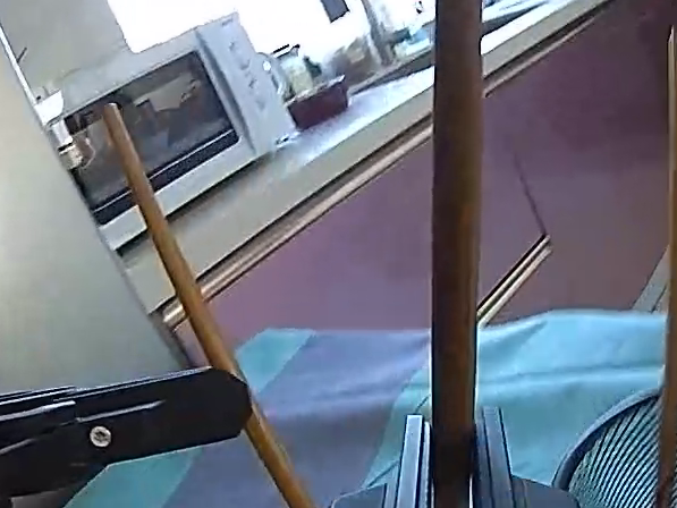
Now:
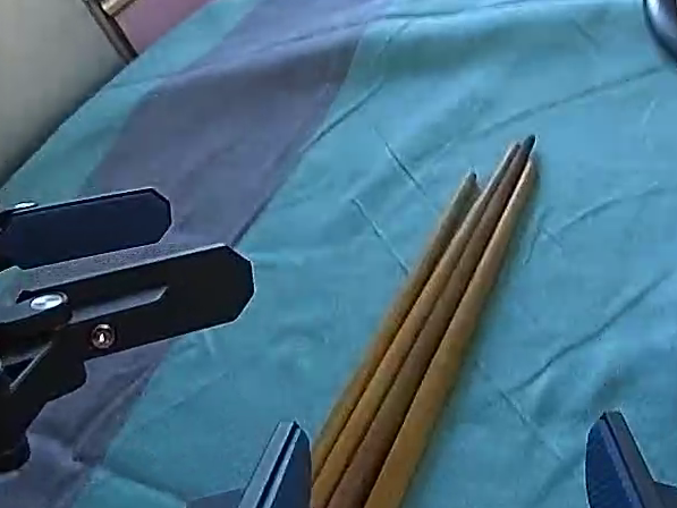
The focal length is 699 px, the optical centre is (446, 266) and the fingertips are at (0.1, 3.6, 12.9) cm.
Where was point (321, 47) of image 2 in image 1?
[362, 408]
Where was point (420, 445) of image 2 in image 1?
out of view
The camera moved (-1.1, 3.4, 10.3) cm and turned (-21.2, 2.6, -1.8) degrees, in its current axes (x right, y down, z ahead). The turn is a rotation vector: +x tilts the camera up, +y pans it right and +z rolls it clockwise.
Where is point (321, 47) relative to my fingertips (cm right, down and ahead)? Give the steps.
Same point in image 1: (362, 408)
Lens distortion: too large to triangulate
Estimated depth ≈ 33.3 cm
Right of the camera ≈ -6.2 cm
Down from the camera ≈ -11.0 cm
From the fingertips = (right, down, depth) − fingertips = (-6.2, -11.0, 33.3) − (0.1, 3.6, 12.9) = (-6.3, -14.6, 20.4) cm
Between the fingers? no
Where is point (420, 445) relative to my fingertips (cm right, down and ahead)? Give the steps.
Same point in image 1: out of view, so can't triangulate
Estimated depth ≈ 16.3 cm
Right of the camera = (x − centre x) × depth / focal length = (420 − 446) × 16.3 / 699 = -0.6 cm
Down from the camera = (y − centre y) × depth / focal length = (445 − 266) × 16.3 / 699 = 4.2 cm
From the fingertips = (right, down, depth) − fingertips = (-0.6, 4.2, 16.3) − (0.1, 3.6, 12.9) = (-0.7, 0.6, 3.4) cm
Between the fingers? no
